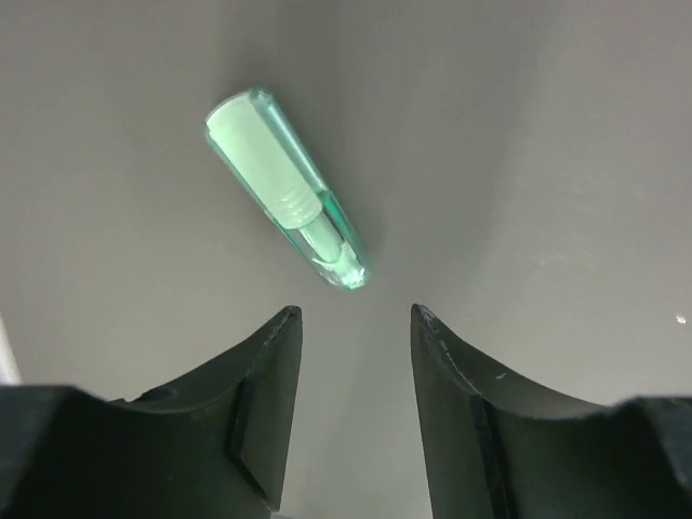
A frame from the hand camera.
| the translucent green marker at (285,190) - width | 2.5 cm. |
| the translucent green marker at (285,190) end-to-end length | 8.4 cm. |
